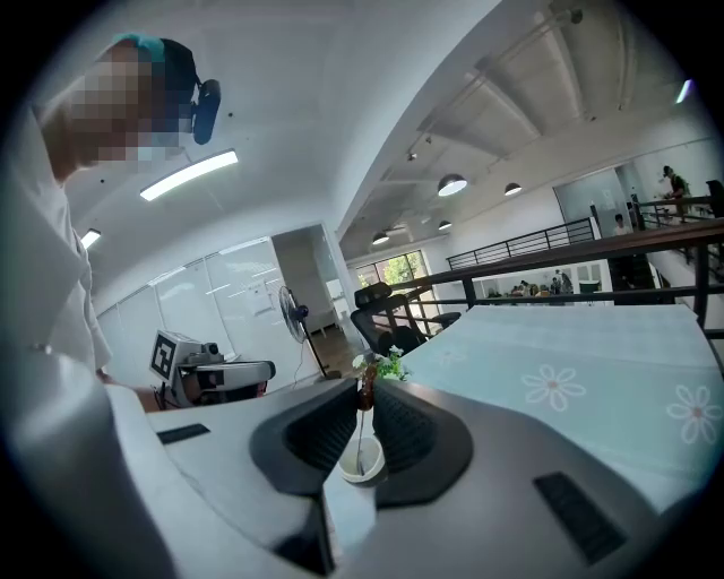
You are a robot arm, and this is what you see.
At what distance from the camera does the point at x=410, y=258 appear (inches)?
It's roughly 251.5 inches from the lens.
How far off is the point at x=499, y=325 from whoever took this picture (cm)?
61.3 centimetres, roughly.
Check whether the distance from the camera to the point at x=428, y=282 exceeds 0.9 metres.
Yes.
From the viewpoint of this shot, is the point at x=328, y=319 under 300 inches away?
Yes.
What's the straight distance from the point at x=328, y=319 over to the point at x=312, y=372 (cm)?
Roughly 201.1 centimetres in a straight line.
